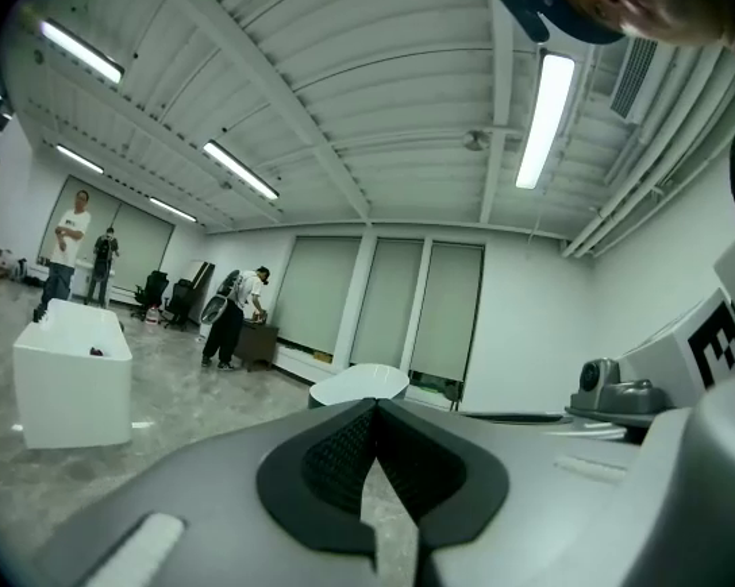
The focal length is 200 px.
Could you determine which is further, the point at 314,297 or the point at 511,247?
the point at 314,297

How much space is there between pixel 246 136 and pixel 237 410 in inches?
117.72

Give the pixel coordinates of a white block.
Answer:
(73,393)

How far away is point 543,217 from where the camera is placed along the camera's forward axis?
6.669ft

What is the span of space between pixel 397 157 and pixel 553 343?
9.449 ft

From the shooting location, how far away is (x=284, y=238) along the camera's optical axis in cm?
396.8

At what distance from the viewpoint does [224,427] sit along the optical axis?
130.7cm

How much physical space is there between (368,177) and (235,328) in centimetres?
271.4

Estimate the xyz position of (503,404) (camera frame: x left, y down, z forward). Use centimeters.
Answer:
(-164.9, 134.9, 198.6)

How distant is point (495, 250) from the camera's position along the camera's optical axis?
2473 mm

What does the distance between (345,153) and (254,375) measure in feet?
10.466

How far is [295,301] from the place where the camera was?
3584 millimetres

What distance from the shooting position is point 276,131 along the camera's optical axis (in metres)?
1.812

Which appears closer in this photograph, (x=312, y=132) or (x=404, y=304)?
(x=312, y=132)

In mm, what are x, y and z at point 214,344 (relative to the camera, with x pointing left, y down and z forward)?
(2187, 707, 2481)

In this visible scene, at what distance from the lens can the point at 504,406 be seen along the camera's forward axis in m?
1.969

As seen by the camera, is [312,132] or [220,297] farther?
[220,297]

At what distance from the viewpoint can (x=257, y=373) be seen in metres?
2.818
